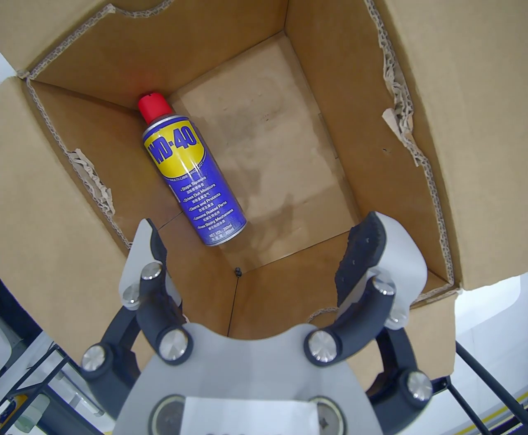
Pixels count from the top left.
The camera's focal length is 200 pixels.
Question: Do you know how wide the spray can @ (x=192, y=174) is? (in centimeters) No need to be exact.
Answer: 6 centimetres.

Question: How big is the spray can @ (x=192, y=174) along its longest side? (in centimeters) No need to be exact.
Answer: 19 centimetres.

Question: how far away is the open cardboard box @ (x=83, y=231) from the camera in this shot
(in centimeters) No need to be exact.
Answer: 14 centimetres.

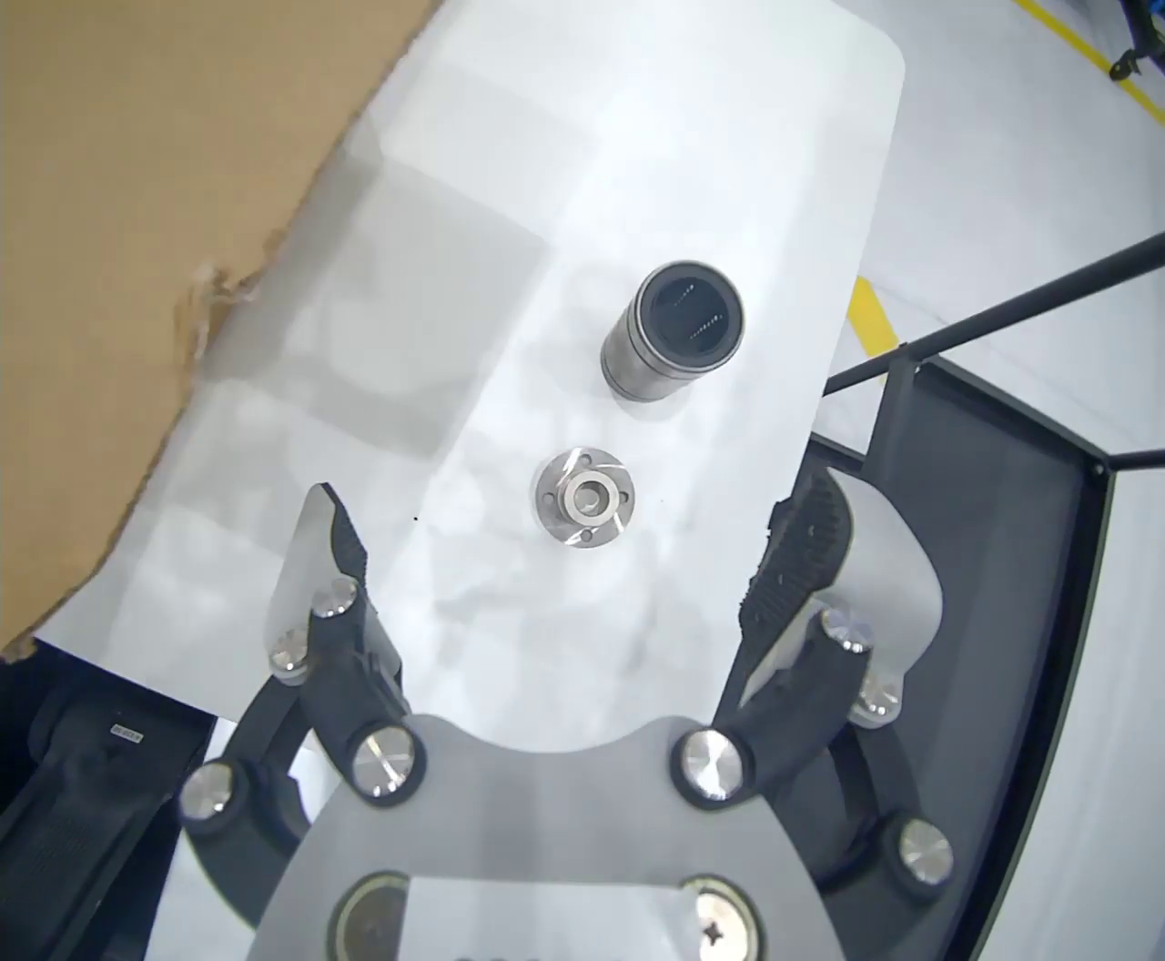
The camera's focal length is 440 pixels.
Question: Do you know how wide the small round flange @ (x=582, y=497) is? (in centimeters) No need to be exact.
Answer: 6 centimetres.

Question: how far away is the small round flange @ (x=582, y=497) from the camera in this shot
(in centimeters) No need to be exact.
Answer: 25 centimetres.

